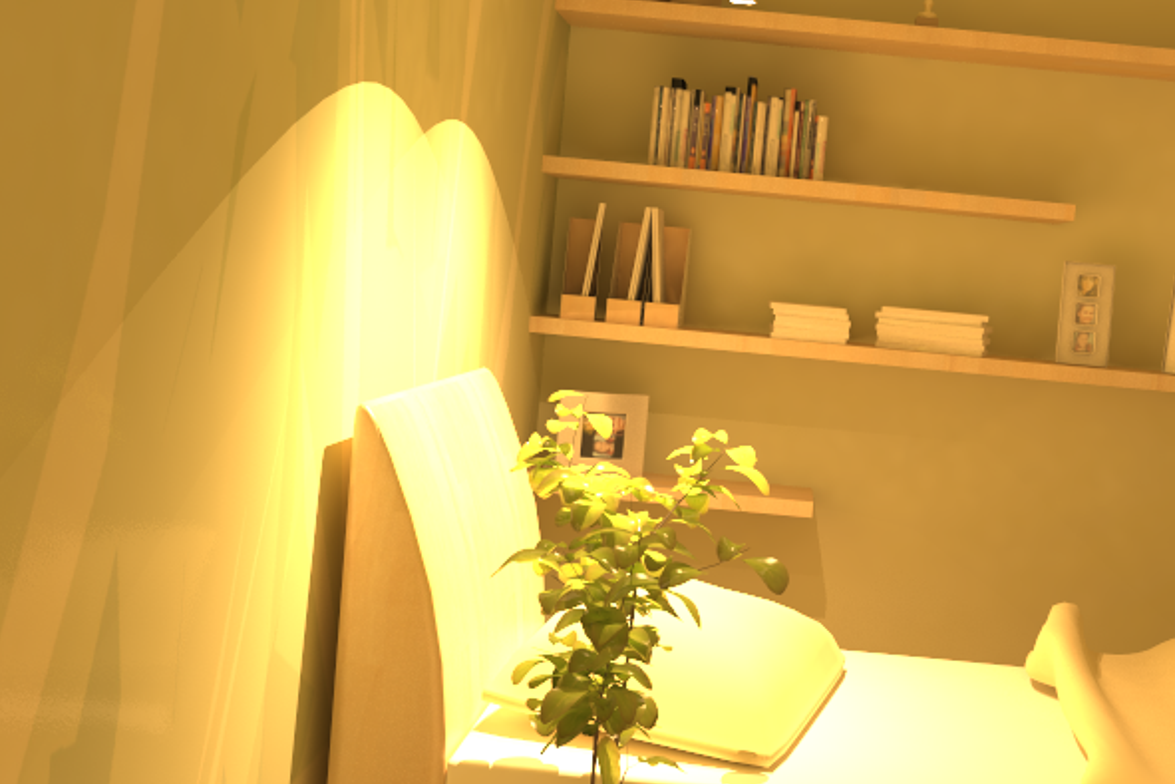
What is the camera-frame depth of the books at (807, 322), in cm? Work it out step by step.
Edges: (774, 324), (849, 322)
True span across the view ≈ 19.5 cm
Span in the image = √((849 − 774)² + (324 − 322)²) = 75 px
Focal length ≈ 1760 px
Distance = focal length × true span / span in the image = 1760 × 19.5 / 75 = 457.6 cm
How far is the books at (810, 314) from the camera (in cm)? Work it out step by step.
Edges: (772, 311), (848, 314)
True span across the view ≈ 19.6 cm
Span in the image = √((848 − 772)² + (314 − 311)²) = 76 px
Distance = focal length × true span / span in the image = 1760 × 19.6 / 76 = 453.9 cm
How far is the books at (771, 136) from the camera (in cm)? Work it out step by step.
Edges: (775, 96), (769, 174)
True span across the view ≈ 20.0 cm
Span in the image = √((775 − 769)² + (174 − 96)²) = 78 px
Distance = focal length × true span / span in the image = 1760 × 20.0 / 78 = 451.3 cm
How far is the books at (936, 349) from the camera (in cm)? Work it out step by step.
Edges: (875, 344), (983, 351)
True span across the view ≈ 27.9 cm
Span in the image = √((983 − 875)² + (351 − 344)²) = 108 px
Distance = focal length × true span / span in the image = 1760 × 27.9 / 108 = 454.7 cm
